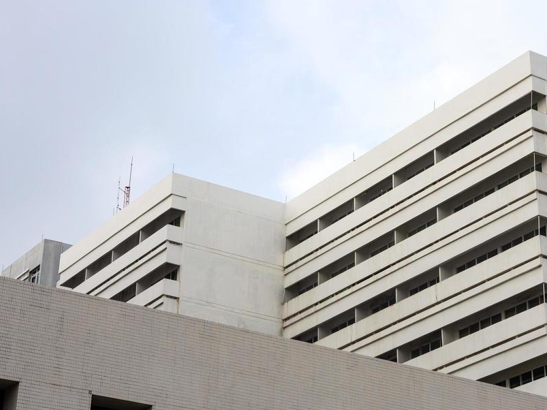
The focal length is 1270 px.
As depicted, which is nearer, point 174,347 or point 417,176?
point 174,347

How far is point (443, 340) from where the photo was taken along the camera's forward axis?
72.3 meters

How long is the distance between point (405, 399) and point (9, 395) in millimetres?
11417

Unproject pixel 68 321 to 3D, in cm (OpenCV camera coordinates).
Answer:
(-496, 281, 3127)

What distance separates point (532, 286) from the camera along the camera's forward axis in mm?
66948

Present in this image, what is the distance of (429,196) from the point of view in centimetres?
7636

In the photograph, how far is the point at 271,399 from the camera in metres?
33.6

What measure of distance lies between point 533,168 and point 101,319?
43196mm

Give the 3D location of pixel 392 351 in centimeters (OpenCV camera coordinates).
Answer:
(716, 882, 7673)

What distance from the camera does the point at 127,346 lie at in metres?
31.9

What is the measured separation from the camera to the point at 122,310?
32.1 metres

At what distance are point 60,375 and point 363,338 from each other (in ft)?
164

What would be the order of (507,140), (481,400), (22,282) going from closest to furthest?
(22,282)
(481,400)
(507,140)

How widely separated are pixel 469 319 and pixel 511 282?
4.07m

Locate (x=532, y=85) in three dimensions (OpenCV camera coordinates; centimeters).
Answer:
(1456, -672, 7061)

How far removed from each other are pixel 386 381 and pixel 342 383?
1527mm

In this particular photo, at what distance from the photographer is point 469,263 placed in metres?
73.3

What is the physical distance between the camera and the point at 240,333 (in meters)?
33.7

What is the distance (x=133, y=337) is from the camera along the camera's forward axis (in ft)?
105

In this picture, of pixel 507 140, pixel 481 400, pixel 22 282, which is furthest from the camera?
pixel 507 140

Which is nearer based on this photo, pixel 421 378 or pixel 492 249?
pixel 421 378

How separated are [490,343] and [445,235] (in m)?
7.97
